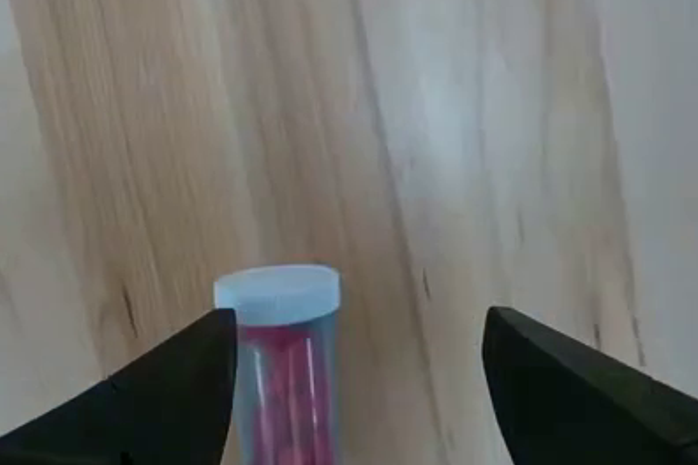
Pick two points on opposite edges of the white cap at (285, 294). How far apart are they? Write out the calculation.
Real span: about 2.5 cm
Edges: (216, 299), (339, 291)
Span in pixels = sqrt((339 - 216)^2 + (299 - 291)^2) = 123 px
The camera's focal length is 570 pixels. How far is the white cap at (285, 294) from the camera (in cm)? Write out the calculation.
Depth = focal length * real span / span in pixels = 570 * 2.5 / 123 = 11.6 cm
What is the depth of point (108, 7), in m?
0.128
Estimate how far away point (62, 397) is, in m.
0.136
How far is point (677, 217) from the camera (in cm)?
13.6
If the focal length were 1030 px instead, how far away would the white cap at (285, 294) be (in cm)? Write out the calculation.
Depth = focal length * real span / span in pixels = 1030 * 2.5 / 123 = 20.9 cm
